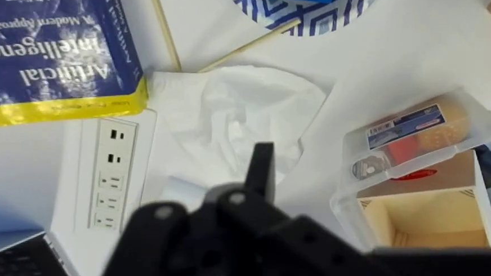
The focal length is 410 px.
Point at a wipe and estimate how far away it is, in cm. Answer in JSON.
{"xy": [227, 108], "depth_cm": 47.3}
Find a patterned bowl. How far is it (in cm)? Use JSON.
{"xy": [324, 18], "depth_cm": 39.4}
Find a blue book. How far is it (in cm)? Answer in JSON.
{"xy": [41, 65], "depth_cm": 37.8}
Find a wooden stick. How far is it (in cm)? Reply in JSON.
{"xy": [284, 28], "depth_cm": 39.1}
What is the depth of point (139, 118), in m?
0.471
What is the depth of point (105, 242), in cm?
58.6
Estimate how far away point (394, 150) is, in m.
0.423
